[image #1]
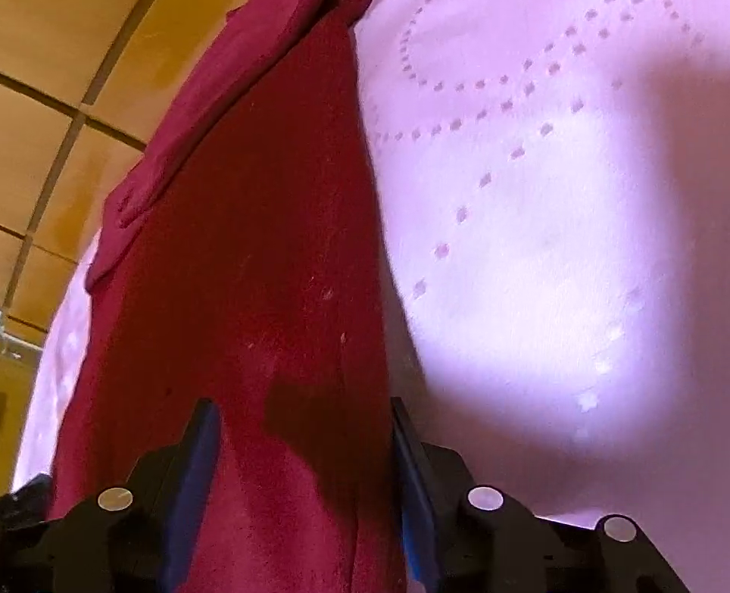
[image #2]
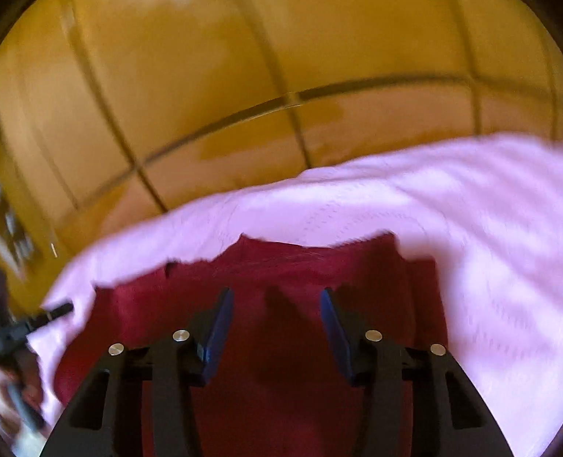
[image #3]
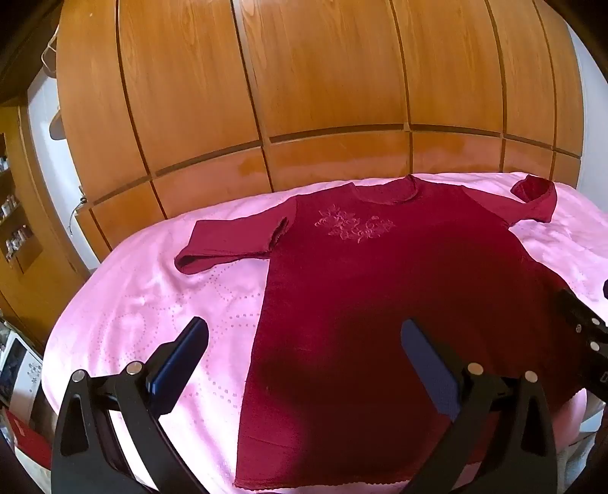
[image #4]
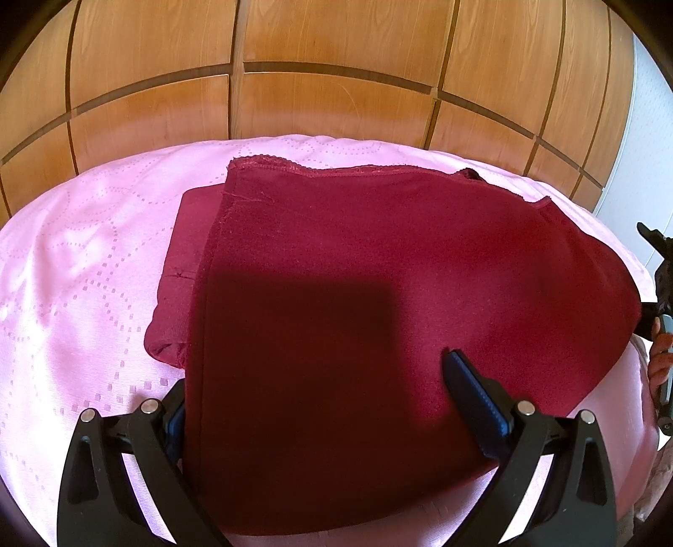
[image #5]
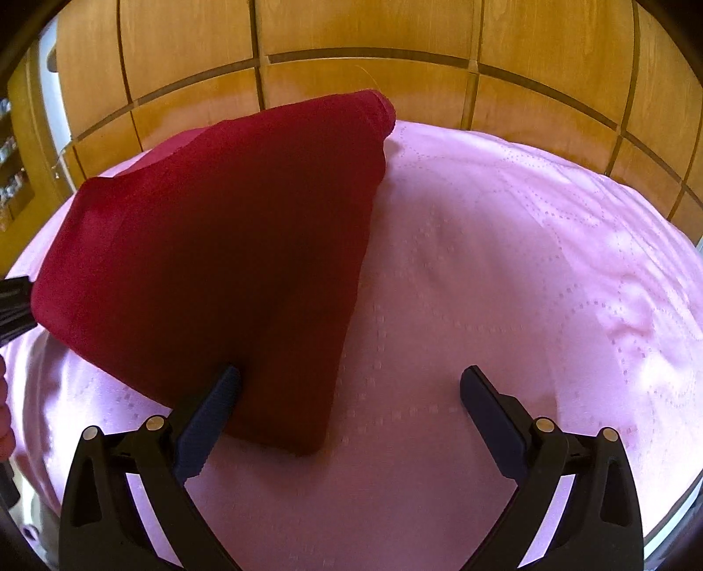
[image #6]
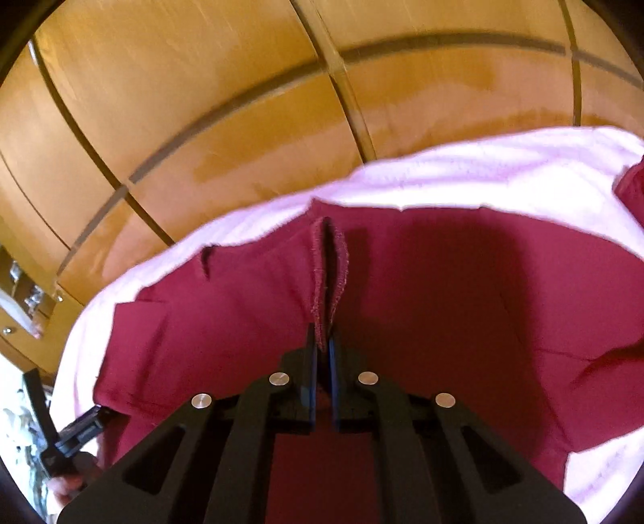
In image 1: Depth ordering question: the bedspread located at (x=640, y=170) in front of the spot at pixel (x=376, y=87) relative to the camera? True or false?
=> true
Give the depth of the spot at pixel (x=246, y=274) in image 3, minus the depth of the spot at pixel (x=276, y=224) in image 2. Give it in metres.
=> 0.059
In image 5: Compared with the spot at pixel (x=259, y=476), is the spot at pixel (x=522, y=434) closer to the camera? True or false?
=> true
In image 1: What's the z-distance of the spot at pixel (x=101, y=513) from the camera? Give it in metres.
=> 0.066
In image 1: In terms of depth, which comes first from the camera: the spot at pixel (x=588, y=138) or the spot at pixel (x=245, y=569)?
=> spot at pixel (x=588, y=138)
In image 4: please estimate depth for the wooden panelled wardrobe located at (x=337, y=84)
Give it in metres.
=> 0.384
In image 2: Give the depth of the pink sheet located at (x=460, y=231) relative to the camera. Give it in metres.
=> 0.181
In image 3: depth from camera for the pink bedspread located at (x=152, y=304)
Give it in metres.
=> 0.322
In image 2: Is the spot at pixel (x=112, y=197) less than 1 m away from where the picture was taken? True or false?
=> true
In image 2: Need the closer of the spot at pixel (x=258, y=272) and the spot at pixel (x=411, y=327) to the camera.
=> spot at pixel (x=411, y=327)
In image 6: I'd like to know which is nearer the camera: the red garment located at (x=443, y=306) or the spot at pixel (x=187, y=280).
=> red garment located at (x=443, y=306)
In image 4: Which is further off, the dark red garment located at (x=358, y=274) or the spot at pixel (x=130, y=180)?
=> spot at pixel (x=130, y=180)
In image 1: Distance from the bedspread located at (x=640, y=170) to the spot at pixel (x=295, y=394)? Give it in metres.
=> 0.108
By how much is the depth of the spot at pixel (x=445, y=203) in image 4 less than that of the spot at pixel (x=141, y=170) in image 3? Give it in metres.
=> 0.418
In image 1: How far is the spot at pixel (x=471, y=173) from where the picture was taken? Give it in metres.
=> 0.123
